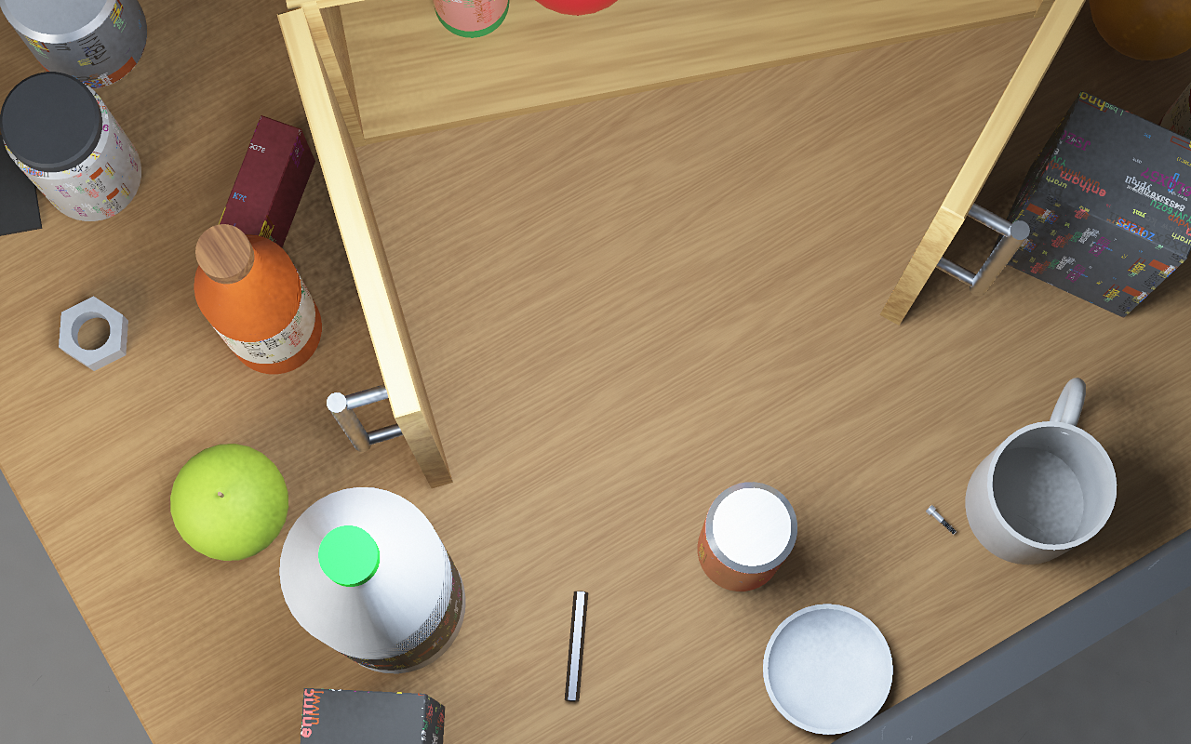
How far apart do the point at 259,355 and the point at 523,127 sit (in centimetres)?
23.5

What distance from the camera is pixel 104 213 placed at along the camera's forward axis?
1.654 m

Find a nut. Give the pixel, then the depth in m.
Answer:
(81, 316), 1.646 m

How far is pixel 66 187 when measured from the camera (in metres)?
1.576

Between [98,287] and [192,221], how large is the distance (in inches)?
2.86

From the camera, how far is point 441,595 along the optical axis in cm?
141.4

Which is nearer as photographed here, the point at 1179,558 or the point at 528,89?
the point at 1179,558

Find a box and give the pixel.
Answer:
(270, 181)

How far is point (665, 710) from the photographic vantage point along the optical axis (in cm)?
162.1

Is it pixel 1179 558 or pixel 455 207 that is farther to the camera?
pixel 455 207

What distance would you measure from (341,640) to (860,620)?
1.223 ft

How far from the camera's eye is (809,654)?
1.622m

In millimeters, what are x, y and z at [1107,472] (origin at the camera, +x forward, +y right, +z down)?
(1555, 304, 60)

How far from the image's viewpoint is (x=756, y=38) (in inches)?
65.97

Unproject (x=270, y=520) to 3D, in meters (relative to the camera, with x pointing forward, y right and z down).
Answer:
(1.589, -0.197, 0.090)

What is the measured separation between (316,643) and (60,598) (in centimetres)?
91.4

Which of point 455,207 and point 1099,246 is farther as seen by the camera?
point 455,207

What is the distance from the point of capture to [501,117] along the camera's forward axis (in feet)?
5.512

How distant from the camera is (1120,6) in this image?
5.349 ft
